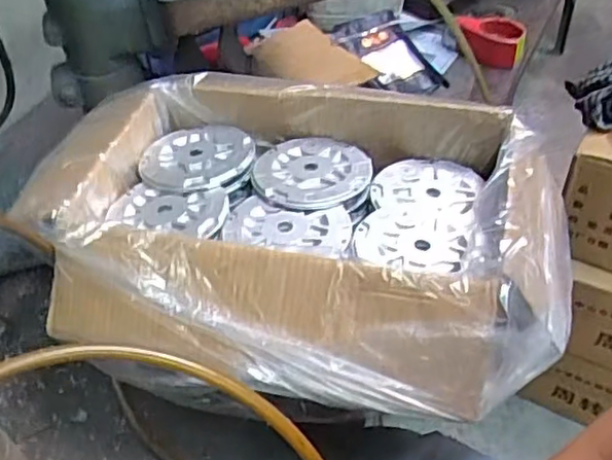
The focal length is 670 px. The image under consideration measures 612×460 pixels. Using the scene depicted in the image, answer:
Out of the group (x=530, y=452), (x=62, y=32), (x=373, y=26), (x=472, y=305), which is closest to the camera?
(x=472, y=305)

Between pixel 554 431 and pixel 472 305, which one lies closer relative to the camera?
pixel 472 305

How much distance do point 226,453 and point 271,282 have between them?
216 mm

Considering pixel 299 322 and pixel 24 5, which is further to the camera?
pixel 24 5

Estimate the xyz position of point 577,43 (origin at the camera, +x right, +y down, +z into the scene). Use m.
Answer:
(0.904, -0.620, 2.233)

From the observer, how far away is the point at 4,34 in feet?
4.875

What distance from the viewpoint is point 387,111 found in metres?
0.775

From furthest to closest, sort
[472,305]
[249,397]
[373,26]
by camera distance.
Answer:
1. [373,26]
2. [472,305]
3. [249,397]

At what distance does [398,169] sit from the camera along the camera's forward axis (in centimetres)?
77.5

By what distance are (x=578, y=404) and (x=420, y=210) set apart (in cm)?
84.2

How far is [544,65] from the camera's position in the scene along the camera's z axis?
216.1 centimetres

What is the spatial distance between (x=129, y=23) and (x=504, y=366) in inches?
26.49

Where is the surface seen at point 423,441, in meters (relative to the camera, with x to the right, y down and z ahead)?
(0.120, 0.218, 0.691)

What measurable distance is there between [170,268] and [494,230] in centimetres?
30.3

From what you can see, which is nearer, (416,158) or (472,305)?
(472,305)

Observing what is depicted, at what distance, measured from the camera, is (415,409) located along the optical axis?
58.2 centimetres

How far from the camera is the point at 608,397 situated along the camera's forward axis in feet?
4.235

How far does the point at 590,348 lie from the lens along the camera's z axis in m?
1.212

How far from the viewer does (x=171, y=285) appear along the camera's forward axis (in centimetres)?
63.1

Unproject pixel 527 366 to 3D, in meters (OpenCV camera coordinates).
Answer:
(0.193, 0.119, 0.587)

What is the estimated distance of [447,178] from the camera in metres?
0.768

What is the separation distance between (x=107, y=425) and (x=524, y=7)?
141.6 cm

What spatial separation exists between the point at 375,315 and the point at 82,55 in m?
0.577
